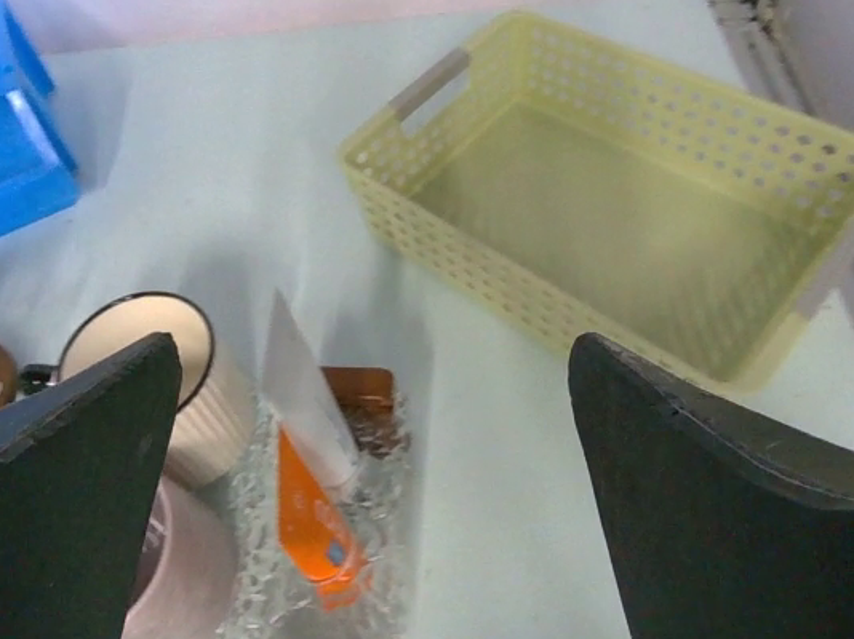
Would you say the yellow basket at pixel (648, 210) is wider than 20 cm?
Yes.
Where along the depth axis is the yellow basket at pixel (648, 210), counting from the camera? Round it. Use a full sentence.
Along the camera's viewing axis, the yellow basket at pixel (648, 210) is 50 cm out.
